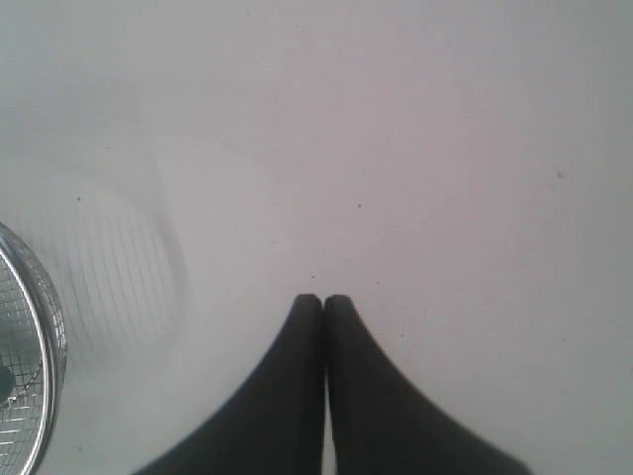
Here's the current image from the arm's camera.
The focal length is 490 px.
### how far away is the spot at (x=90, y=31) from the spot at (x=525, y=357)
1) 0.134 meters
2) 0.295 meters
2) 0.295 meters

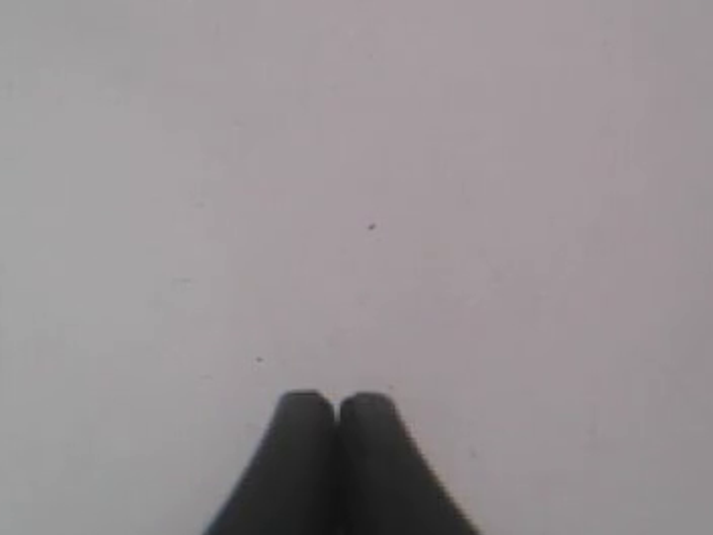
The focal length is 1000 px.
### how far away is the spot at (x=23, y=209) from the spot at (x=519, y=410)
1) 0.275 meters
2) 0.143 meters
2) 0.143 meters

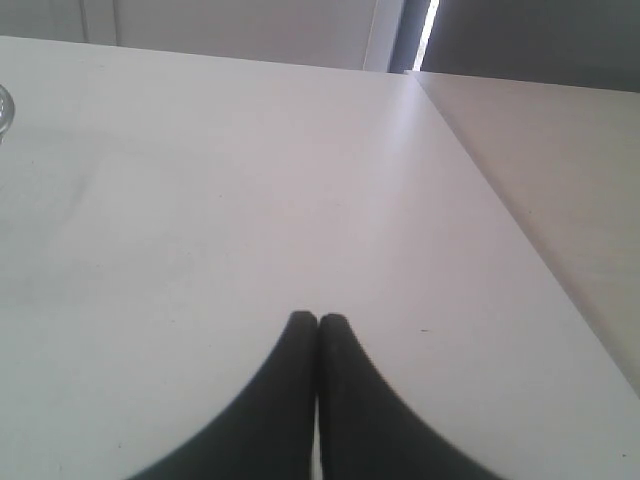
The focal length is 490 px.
### how far away is the spot at (x=94, y=226) from the spot at (x=445, y=65)
1) 0.490 meters
2) 0.803 meters
3) 0.299 meters
2) 0.803 meters

